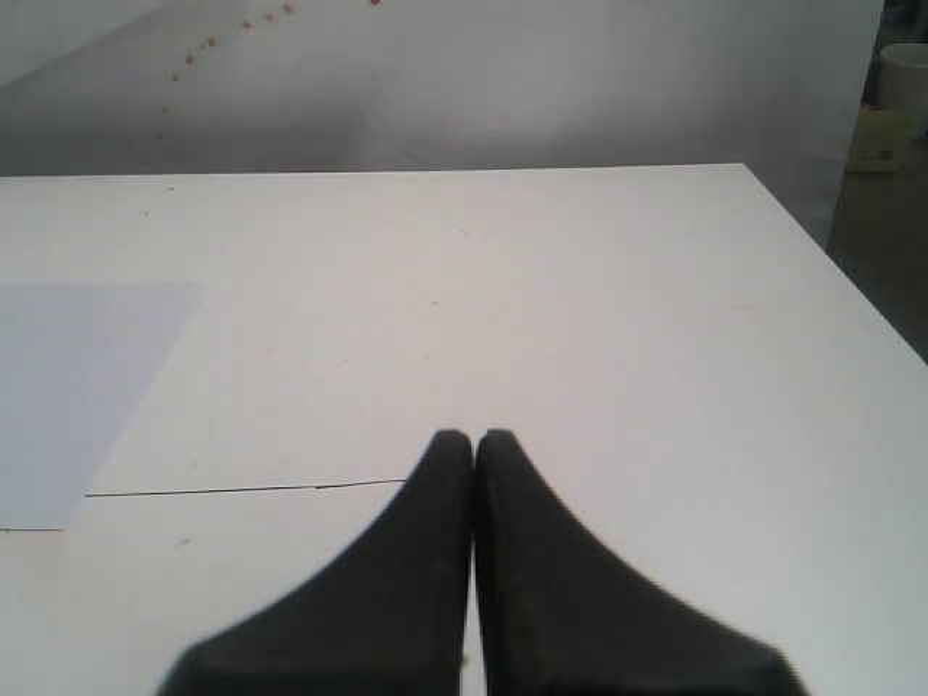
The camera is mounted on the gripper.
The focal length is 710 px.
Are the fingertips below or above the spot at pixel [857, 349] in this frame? below
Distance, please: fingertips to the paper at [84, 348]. 39.8 centimetres
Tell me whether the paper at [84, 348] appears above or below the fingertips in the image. above
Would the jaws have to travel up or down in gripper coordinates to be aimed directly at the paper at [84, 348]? down
